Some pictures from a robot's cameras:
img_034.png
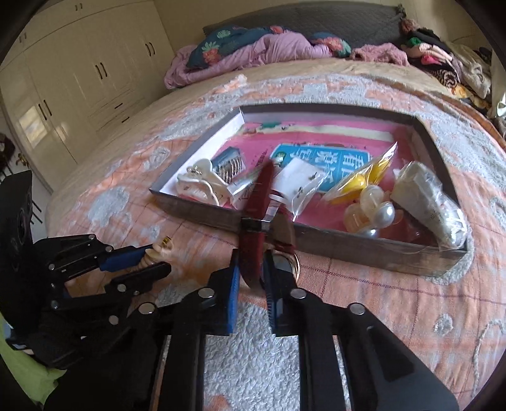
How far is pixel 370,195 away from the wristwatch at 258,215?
Pixel 370,195 and the wristwatch at 258,215 sit about 8.3 centimetres from each other.
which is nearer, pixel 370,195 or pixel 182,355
Checking pixel 370,195 against pixel 182,355, the one with less depth is pixel 182,355.
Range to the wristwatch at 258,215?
In this image, the depth of the wristwatch at 258,215 is roughly 9.1 centimetres.
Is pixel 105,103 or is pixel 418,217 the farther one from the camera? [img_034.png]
Looking at pixel 105,103 and pixel 418,217, the one further back is pixel 105,103.
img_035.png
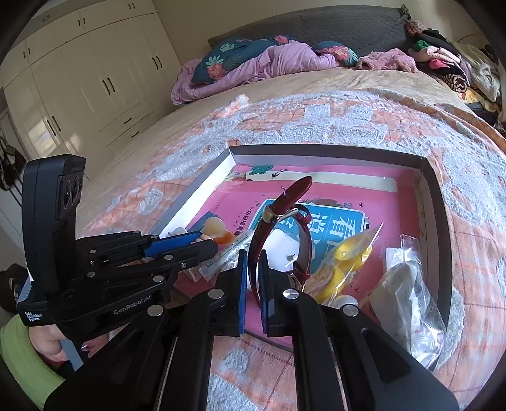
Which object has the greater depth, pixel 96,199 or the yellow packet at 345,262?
From the camera's viewpoint, the farther of pixel 96,199 and the yellow packet at 345,262 is pixel 96,199.
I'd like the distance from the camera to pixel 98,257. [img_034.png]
The range from the camera to pixel 98,257 is 12.5 centimetres.
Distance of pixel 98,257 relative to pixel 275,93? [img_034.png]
In the real scene, pixel 275,93 and pixel 98,257 are separated by 51.9 centimetres, point to point.
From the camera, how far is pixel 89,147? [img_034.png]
Pixel 89,147 is at a depth of 144.2 centimetres.
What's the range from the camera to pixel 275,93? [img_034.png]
The camera sees pixel 275,93 at a depth of 45.3 centimetres.
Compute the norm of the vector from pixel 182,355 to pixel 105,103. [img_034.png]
In the real scene, pixel 182,355 and pixel 105,103 are separated by 242.4 centimetres, point to point.
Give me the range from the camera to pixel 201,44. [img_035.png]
The range from the camera to pixel 201,44 is 176.9 centimetres.
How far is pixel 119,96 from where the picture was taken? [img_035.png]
Seen from the camera, pixel 119,96 lies at a depth of 155.5 centimetres.
